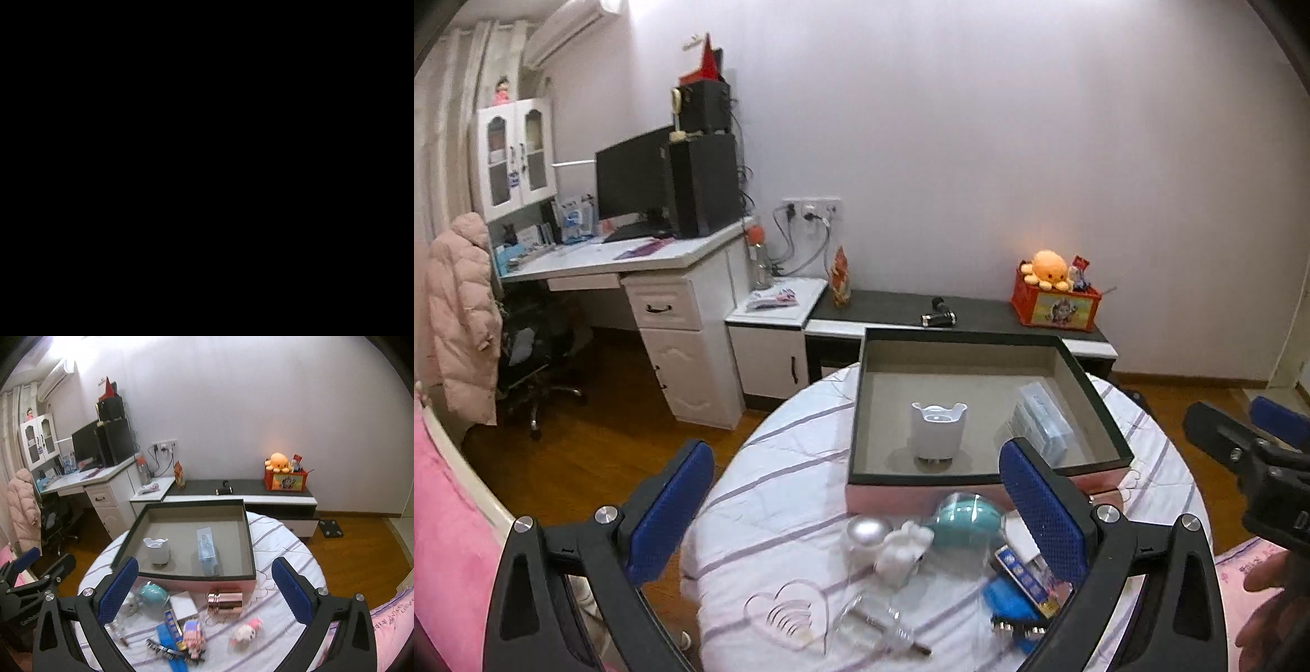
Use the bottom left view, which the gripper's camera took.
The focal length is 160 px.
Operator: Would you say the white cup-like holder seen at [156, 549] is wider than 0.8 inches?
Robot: yes
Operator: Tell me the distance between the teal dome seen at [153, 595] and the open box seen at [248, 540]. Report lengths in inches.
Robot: 8.2
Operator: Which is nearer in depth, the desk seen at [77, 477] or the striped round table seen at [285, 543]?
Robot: striped round table
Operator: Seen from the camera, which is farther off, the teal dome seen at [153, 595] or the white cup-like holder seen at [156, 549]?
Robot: white cup-like holder
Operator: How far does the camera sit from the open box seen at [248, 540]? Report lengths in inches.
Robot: 12.2
